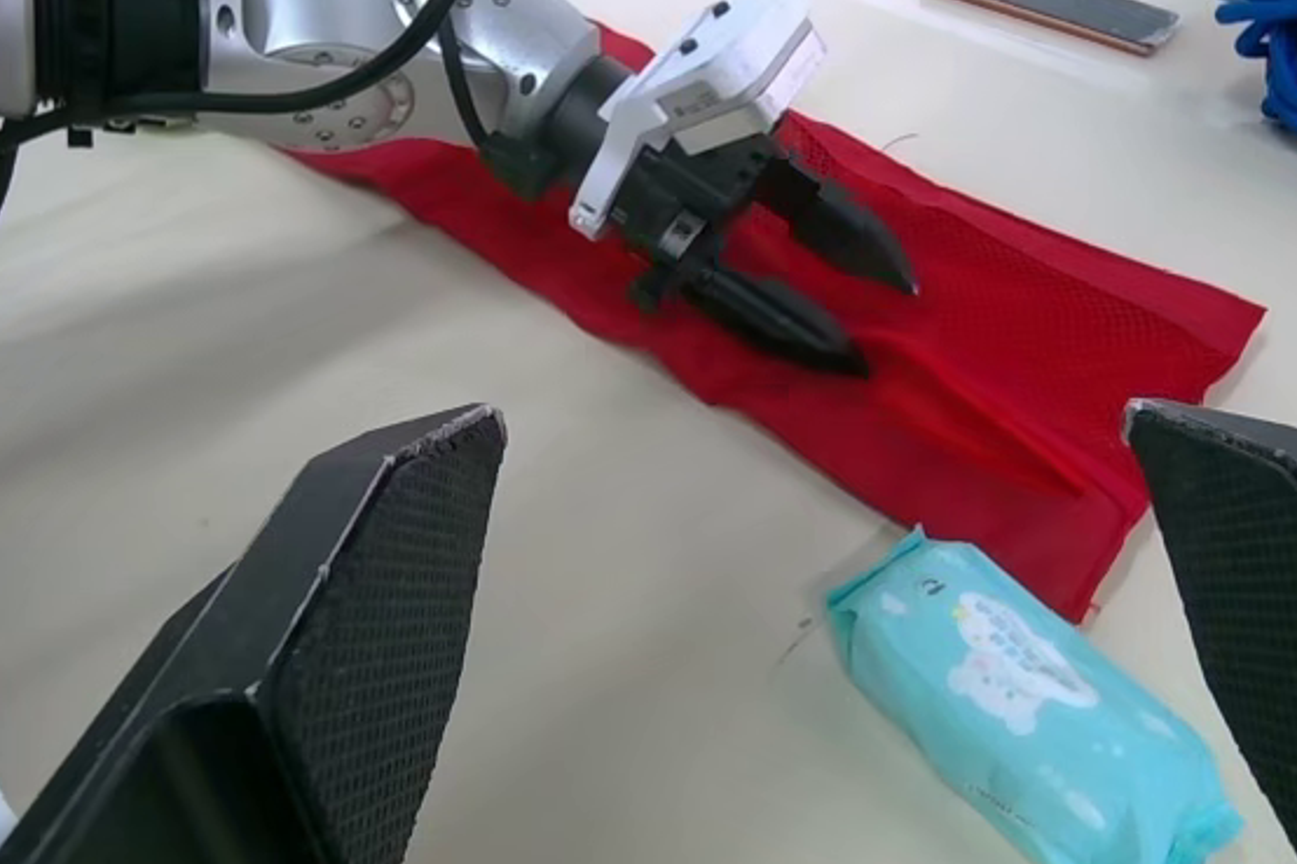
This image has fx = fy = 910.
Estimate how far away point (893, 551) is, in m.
0.249
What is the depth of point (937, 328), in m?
0.326
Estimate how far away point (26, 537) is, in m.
0.257
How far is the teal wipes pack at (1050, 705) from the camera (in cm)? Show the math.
Actual span ~ 4.7 cm
Opposite edges: (969, 801), (1097, 651)
Span in pixels = sqrt((1097 - 969)**2 + (801 - 651)**2) = 197 px
Distance = focal length * actual span / span in pixels = 910 * 4.7 / 197 = 21.7 cm
